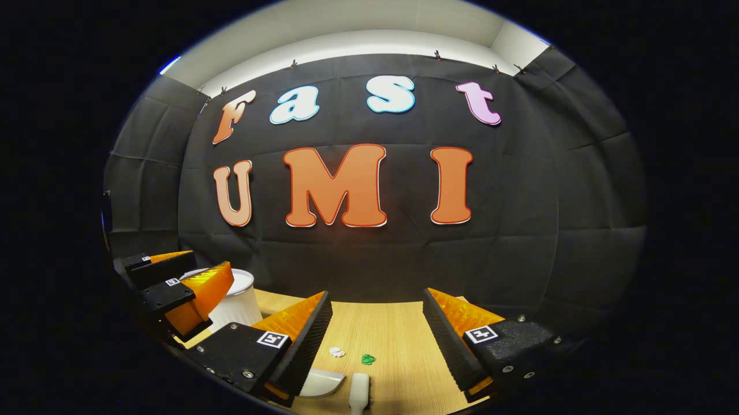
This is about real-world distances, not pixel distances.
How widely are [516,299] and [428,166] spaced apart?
74.4 centimetres

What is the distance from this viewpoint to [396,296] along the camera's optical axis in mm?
641

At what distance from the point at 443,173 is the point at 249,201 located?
27.28 inches

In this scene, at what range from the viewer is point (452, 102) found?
18.19 inches

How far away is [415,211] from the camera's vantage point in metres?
0.56

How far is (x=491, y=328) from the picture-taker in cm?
6.3

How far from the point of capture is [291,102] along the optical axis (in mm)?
541

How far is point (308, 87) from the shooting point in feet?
1.71

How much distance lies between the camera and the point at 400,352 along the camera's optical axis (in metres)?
0.36

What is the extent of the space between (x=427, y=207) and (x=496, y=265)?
1.217 ft

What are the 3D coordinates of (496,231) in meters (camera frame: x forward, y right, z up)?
(0.537, 0.450, -0.022)

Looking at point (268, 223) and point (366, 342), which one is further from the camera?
point (268, 223)

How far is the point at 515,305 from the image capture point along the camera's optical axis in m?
0.56

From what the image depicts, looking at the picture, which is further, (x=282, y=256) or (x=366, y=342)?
(x=282, y=256)

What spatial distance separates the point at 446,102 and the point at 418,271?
66.1cm

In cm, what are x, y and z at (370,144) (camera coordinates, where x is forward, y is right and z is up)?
(52.9, 1.9, 27.9)

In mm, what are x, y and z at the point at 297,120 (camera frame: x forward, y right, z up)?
(552, -238, 424)

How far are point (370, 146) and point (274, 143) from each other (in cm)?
35.8

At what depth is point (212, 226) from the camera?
26.52 inches

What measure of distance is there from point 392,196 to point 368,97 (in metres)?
0.39
